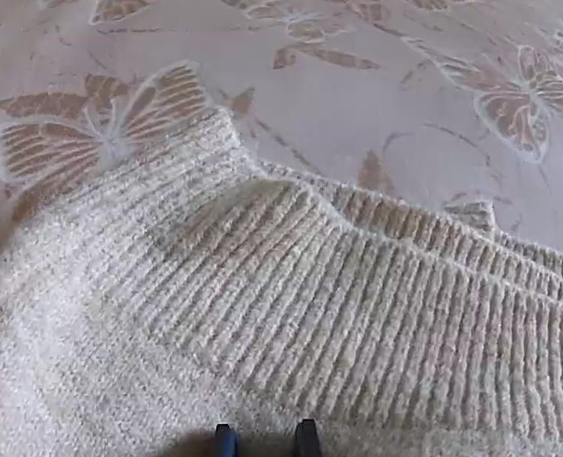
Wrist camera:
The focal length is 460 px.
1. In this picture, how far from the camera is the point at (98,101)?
0.231 m
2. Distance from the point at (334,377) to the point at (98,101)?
0.189 m
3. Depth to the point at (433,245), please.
0.169 m
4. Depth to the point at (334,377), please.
0.135 m
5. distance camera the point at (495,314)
0.151 m
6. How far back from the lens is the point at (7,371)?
0.116 m
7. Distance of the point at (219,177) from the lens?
0.182 m
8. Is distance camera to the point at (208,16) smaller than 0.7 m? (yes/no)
Yes
